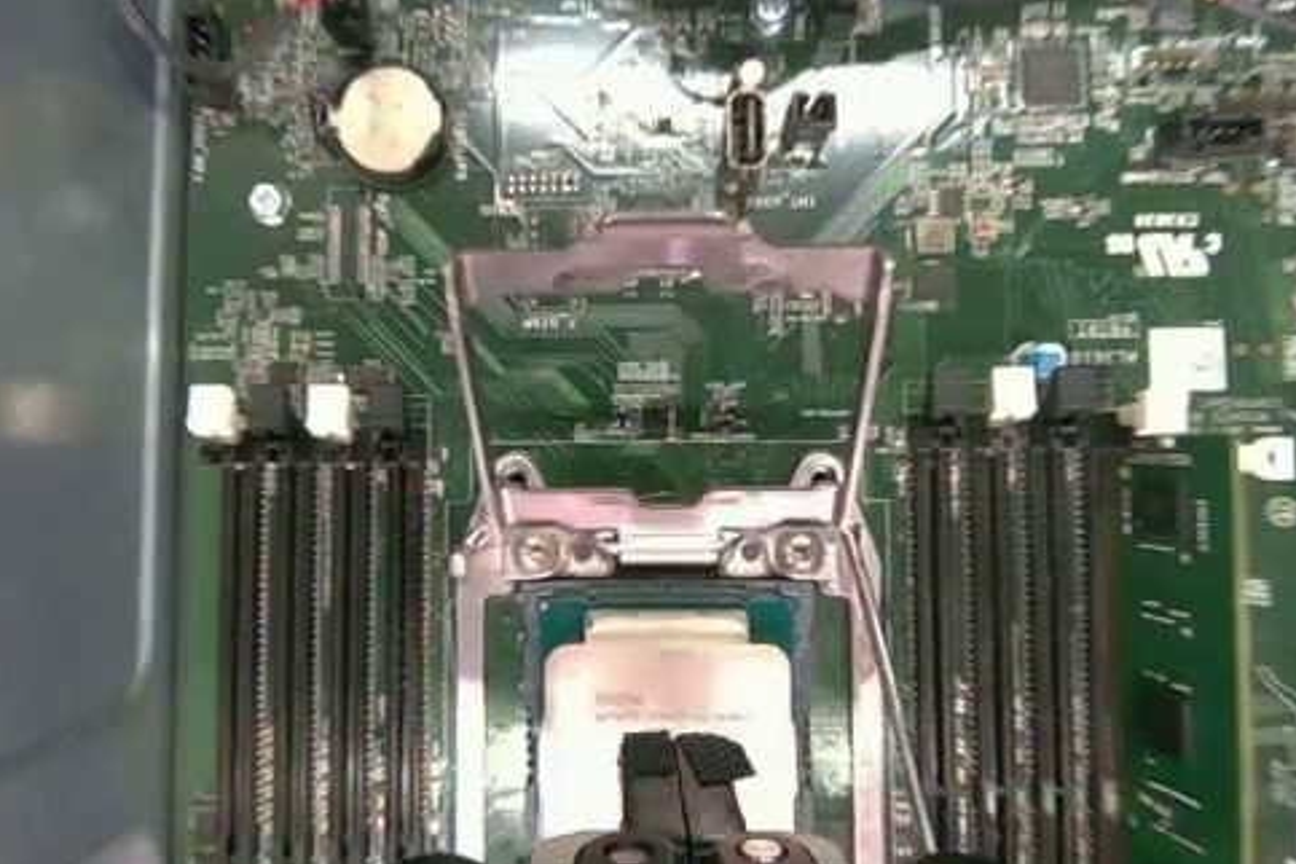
closest between the green card located at [1168, 712] and the coin battery located at [390, 122]: the green card
the coin battery located at [390, 122] grip opening: 2cm
distance from camera to the cpu cover located at [672, 261]: 20cm
